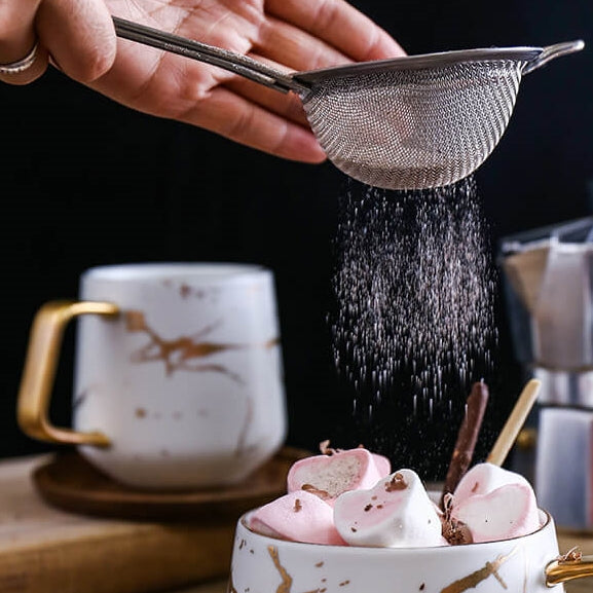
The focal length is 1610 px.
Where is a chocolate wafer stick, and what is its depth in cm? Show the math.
Location: (467, 438)
Endpoints: (443, 509), (483, 381)
Span in pixels = sqrt((483 - 443)^2 + (509 - 381)^2) = 134 px
Physical span ≈ 4.9 cm
Distance = focal length * physical span / span in pixels = 1610 * 4.9 / 134 = 58.9 cm
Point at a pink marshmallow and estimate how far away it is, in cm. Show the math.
Location: (390, 514)
Endpoints: (334, 514), (438, 514)
Span in pixels = 438 - 334 = 104 px
Physical span ≈ 3.3 cm
Distance = focal length * physical span / span in pixels = 1610 * 3.3 / 104 = 51.1 cm
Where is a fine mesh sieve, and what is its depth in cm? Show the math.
Location: (394, 104)
Endpoints: (118, 34), (509, 116)
Span in pixels = sqrt((509 - 118)^2 + (116 - 34)^2) = 400 px
Physical span ≈ 15.1 cm
Distance = focal length * physical span / span in pixels = 1610 * 15.1 / 400 = 60.8 cm
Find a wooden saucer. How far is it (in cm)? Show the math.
Location: (151, 505)
Endpoints: (38, 490), (285, 492)
Span in pixels = sqrt((285 - 38)^2 + (492 - 490)^2) = 247 px
Physical span ≈ 11.3 cm
Distance = focal length * physical span / span in pixels = 1610 * 11.3 / 247 = 73.7 cm
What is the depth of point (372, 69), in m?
0.589
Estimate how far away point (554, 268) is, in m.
0.747
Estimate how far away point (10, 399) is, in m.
0.967
